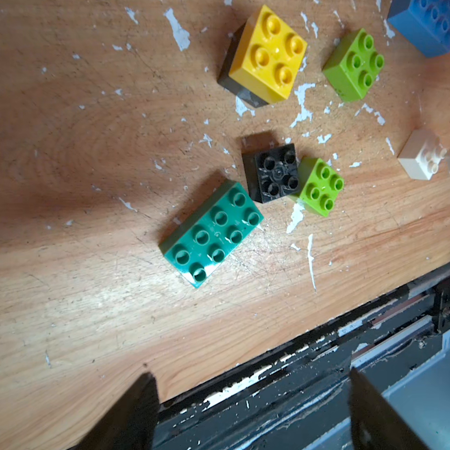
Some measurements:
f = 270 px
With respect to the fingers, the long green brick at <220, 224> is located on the left.
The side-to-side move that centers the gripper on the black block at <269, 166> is 1.4 cm right.
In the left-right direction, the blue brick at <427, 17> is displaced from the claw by 14.1 cm right.
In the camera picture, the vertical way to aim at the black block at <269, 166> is up.
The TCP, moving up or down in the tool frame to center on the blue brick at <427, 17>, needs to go 13.2 cm up.
